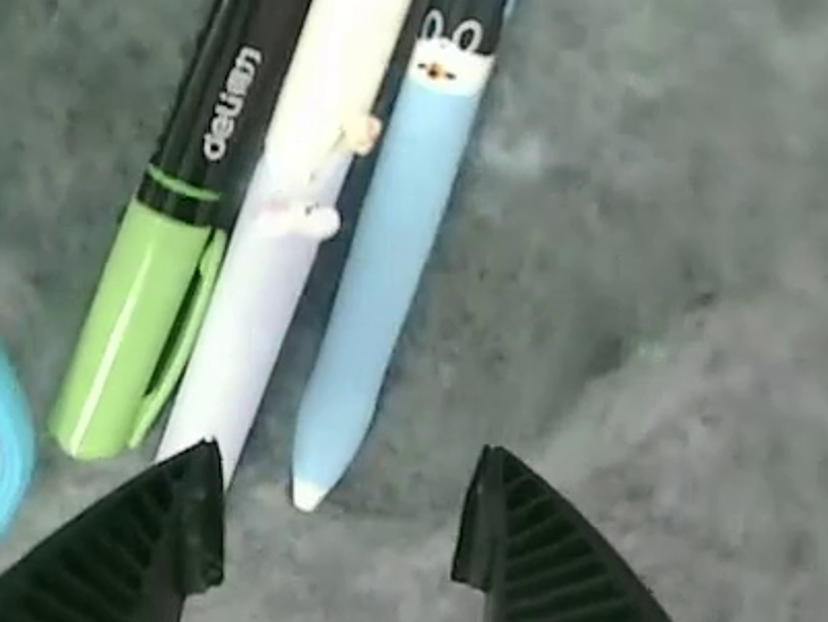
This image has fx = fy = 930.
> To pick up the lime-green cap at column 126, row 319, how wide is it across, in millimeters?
15 millimeters
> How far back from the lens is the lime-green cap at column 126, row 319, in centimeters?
13.3 centimeters
